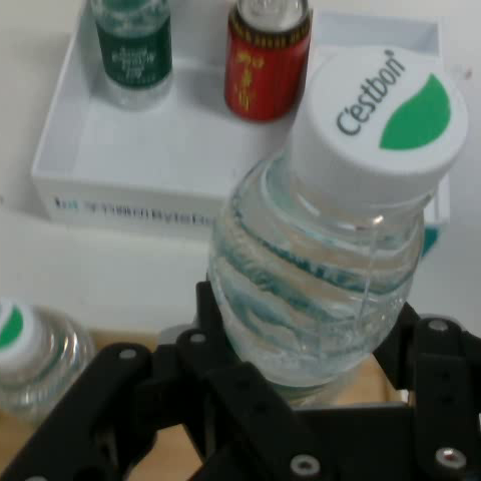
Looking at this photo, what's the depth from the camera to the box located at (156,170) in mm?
523 millimeters.

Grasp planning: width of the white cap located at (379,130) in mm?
About 29 millimeters across.

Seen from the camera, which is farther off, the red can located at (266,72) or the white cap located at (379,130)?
That would be the red can.

